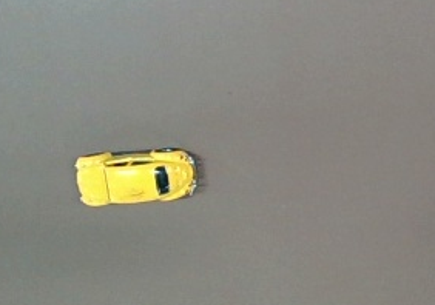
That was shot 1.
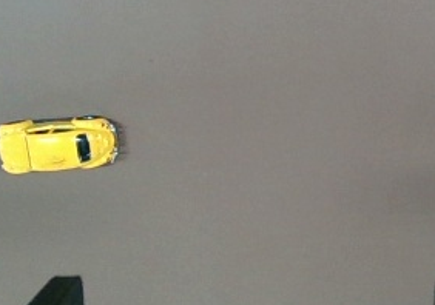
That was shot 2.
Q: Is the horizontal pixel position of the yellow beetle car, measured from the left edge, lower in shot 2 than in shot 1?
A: yes
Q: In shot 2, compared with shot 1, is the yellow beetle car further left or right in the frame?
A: left
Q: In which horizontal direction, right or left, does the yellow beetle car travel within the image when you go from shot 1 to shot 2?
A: left
